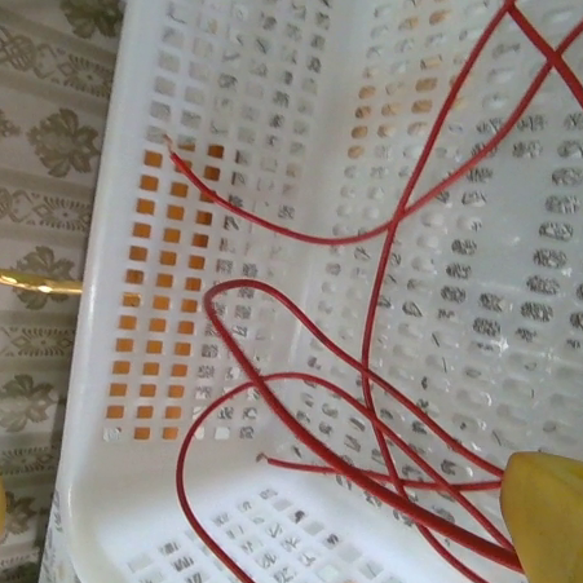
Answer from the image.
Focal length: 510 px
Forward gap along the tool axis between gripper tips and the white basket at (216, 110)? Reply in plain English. Depth-wise, along the approach, the white basket at (216, 110) lies in front of the fingers by 17.2 cm.
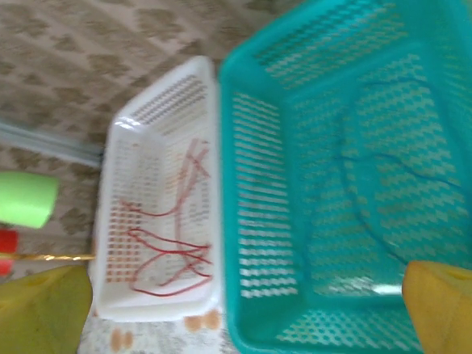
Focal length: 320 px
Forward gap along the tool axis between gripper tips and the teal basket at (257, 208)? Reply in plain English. Depth-wise, along the approach, the teal basket at (257, 208) lies in front of the fingers by 24.2 cm.
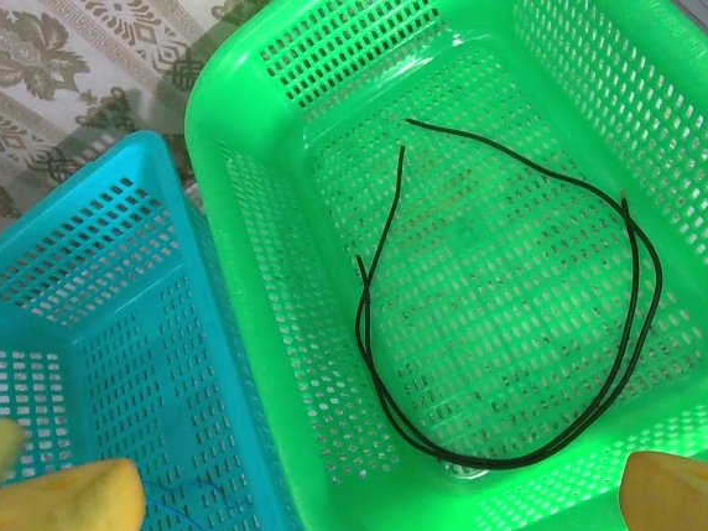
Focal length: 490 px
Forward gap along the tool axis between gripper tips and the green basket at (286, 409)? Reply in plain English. Depth-wise, along the approach, the green basket at (286, 409) lies in front of the fingers by 13.0 cm.
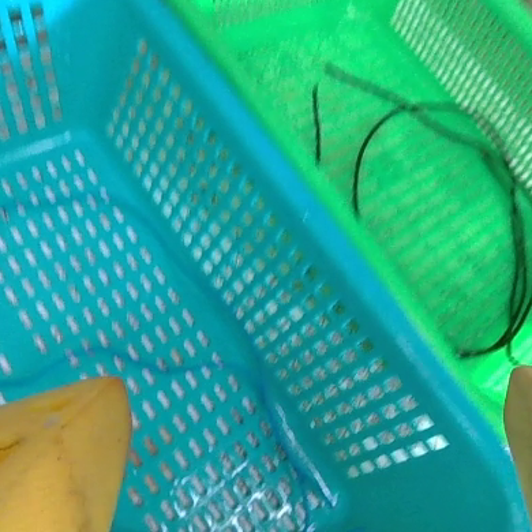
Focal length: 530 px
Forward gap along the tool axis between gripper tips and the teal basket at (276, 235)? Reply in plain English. Depth-wise, along the approach, the teal basket at (276, 235) lies in front of the fingers by 15.9 cm.
